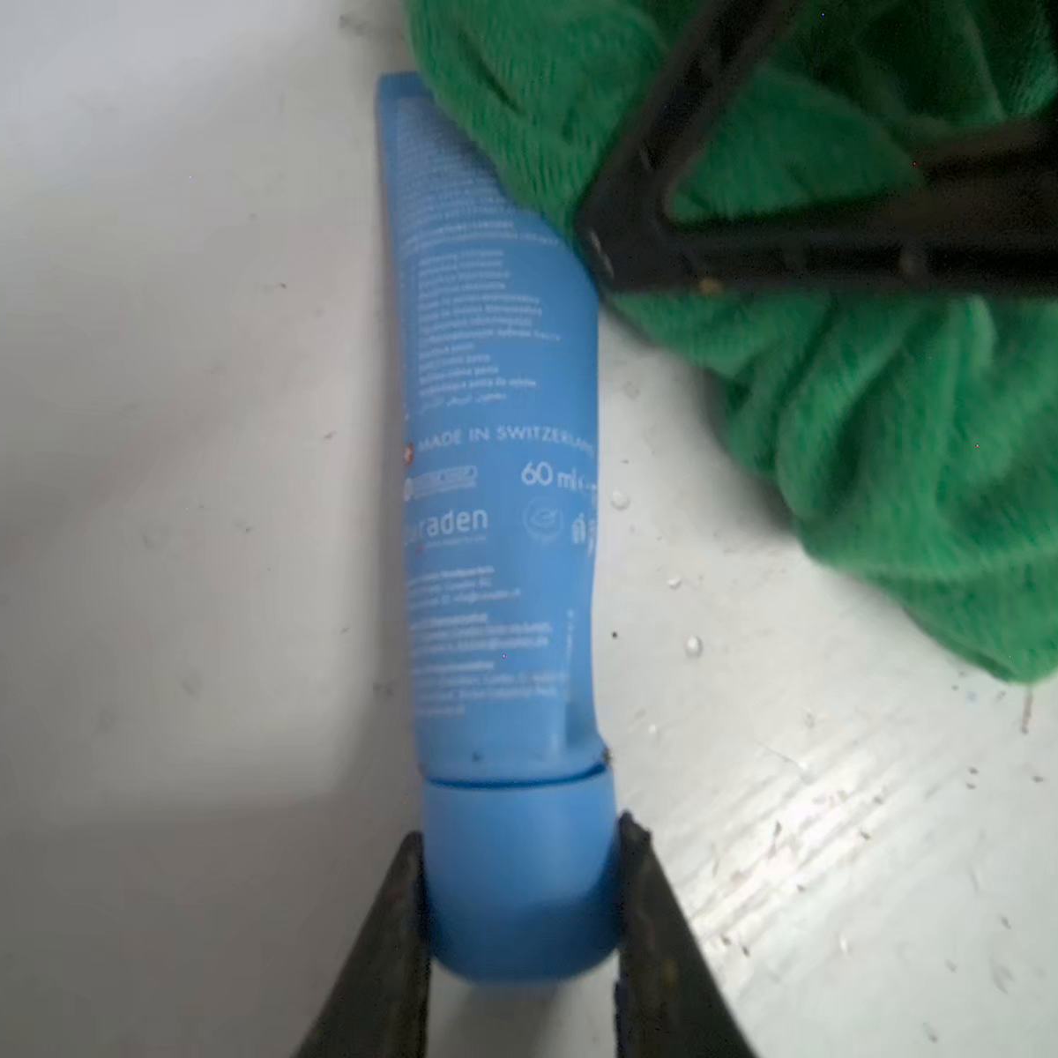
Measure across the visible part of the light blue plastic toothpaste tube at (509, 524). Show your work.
Actual size: about 3.1 cm
Endpoints: (403, 531), (598, 520)
Size in the image = sqrt((598 - 403)^2 + (531 - 520)^2) = 195 px
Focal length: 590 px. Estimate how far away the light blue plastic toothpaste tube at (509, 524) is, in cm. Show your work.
Distance from the camera = focal length * actual size / size in the image = 590 * 3.1 / 195 = 9.4 cm
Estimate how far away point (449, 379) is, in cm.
9.3
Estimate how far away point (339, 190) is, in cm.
11.6
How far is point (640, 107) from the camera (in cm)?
8.2
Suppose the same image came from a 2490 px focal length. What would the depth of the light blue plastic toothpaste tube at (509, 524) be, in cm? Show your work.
Distance from the camera = focal length * actual size / size in the image = 2490 * 3.1 / 195 = 39.6 cm
